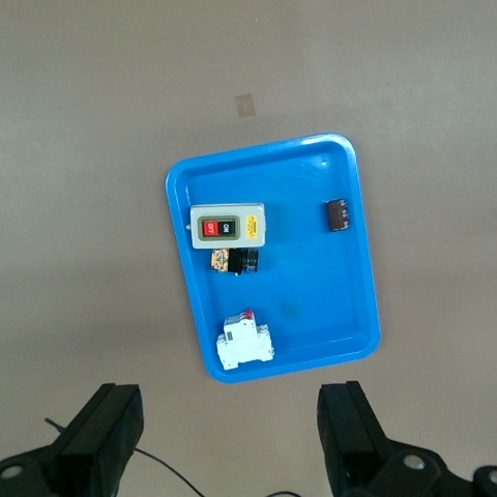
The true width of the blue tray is 10.2in.
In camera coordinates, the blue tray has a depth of 23.8in.
